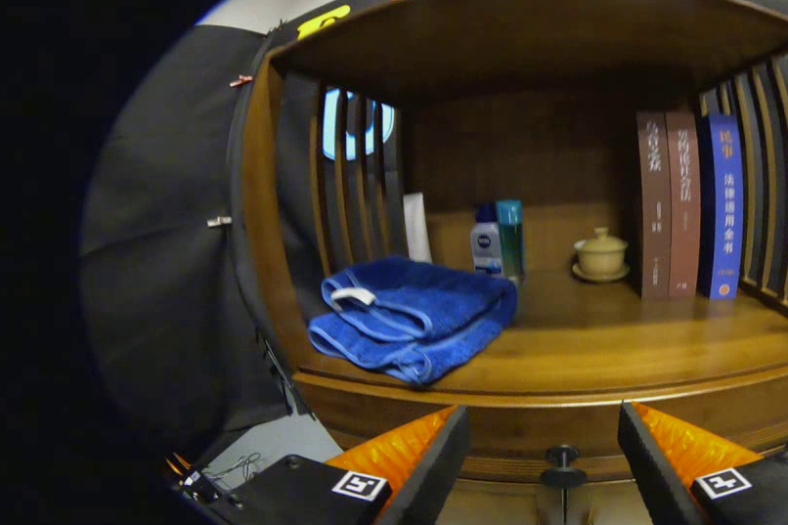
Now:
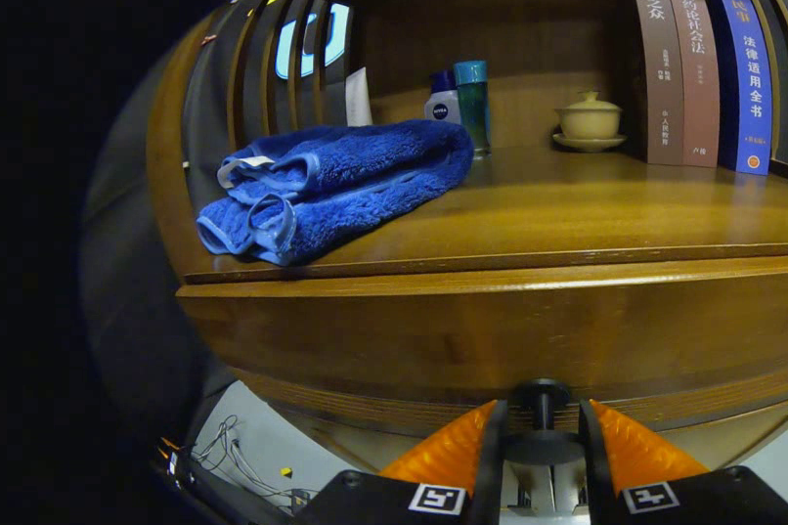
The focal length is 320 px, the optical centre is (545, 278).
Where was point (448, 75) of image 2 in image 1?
[490, 209]
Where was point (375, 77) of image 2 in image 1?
[426, 196]
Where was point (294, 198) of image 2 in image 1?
[411, 340]
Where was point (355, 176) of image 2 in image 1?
[452, 330]
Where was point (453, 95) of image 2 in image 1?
[494, 228]
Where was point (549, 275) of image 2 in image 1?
[570, 402]
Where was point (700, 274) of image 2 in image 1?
[644, 401]
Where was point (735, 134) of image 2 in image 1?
[710, 268]
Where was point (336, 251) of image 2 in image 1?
[447, 377]
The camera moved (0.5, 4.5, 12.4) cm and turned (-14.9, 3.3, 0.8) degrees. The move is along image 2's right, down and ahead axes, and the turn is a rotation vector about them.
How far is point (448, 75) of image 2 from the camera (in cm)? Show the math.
Same point in image 1: (490, 209)
Lens distortion: too large to triangulate
Depth ≈ 30.1 cm
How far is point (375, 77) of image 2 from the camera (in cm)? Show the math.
Same point in image 1: (426, 196)
Lens distortion: too large to triangulate
Depth ≈ 32.7 cm
